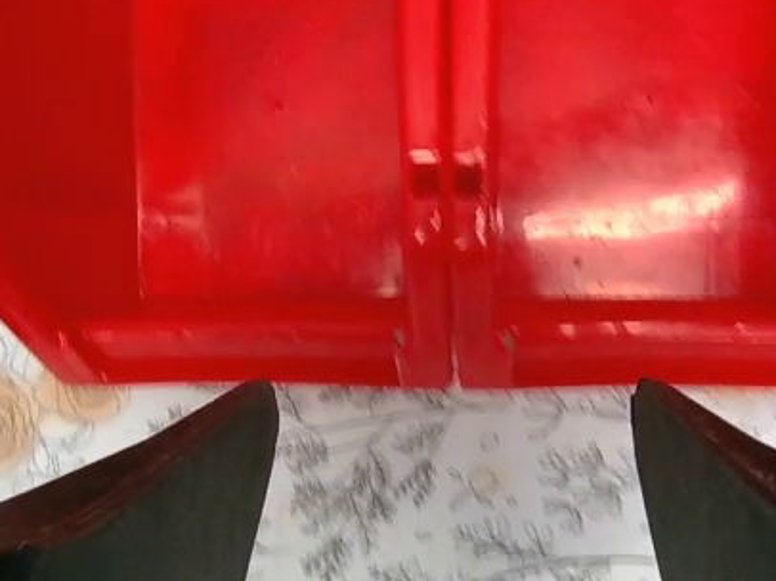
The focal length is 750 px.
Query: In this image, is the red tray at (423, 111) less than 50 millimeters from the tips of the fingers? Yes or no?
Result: no
